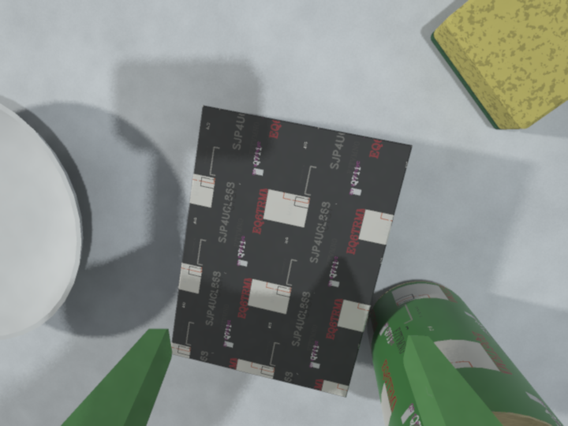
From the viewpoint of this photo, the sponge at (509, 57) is 18 centimetres away.
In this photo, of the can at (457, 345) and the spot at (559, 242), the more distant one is the spot at (559, 242).
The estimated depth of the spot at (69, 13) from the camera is 23 centimetres.
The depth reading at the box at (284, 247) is 20 centimetres.
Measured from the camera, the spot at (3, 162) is 25 centimetres away.
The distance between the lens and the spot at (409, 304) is 21 centimetres.
